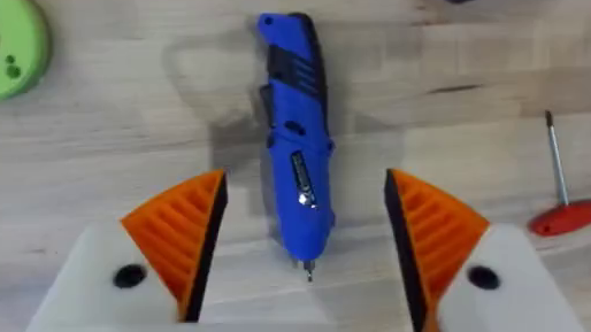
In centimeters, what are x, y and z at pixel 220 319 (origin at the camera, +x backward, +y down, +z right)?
(-39.2, 14.3, -7.0)

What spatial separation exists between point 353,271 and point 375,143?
0.411 ft

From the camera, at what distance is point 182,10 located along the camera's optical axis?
338 mm

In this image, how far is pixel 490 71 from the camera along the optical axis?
385 mm

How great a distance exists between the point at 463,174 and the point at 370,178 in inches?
3.65

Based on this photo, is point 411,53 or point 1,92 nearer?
point 1,92

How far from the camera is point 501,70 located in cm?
38.7

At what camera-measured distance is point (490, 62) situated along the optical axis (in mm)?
384

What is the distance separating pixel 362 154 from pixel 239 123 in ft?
0.374

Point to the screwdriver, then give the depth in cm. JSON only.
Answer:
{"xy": [568, 217], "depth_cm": 41.1}

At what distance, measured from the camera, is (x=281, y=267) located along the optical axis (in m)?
0.391

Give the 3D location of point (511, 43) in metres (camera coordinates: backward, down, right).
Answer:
(-0.383, -0.113, 0.198)

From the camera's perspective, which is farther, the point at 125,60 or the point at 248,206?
the point at 248,206

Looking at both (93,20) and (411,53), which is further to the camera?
(411,53)

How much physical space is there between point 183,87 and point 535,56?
321 mm

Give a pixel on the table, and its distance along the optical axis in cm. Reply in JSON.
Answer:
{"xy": [102, 148], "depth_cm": 34.8}

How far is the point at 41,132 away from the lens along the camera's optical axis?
33.9cm

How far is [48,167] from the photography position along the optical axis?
0.345 metres

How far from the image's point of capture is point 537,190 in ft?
1.362
